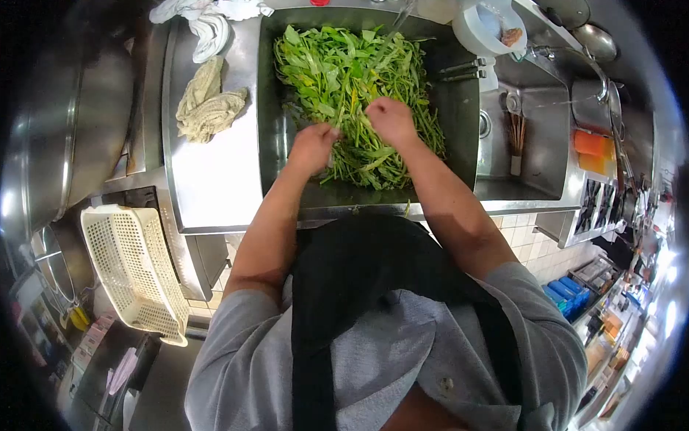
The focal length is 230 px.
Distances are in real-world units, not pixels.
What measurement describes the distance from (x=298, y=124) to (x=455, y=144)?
0.50 metres

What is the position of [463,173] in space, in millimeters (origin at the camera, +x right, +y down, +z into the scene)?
(318, -112, 541)

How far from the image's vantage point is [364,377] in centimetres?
13.8

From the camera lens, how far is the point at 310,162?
37.4 cm

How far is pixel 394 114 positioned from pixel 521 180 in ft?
2.72

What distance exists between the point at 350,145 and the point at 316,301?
0.50 m

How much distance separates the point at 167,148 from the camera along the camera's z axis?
37.8 centimetres

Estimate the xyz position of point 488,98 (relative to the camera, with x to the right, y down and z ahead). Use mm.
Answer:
(599, -492, 709)

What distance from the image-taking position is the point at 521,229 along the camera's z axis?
1579 millimetres

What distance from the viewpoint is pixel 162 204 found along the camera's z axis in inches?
17.88

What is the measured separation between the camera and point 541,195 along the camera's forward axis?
0.78 meters

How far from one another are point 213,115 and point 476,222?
49.3 cm

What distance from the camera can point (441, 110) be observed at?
2.019ft

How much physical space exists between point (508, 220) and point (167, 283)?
2.14 m

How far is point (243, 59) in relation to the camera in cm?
35.1

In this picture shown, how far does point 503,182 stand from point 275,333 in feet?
3.41

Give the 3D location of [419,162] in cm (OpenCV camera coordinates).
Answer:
(13.0, -9.1, 36.9)

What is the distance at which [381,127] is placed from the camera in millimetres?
396
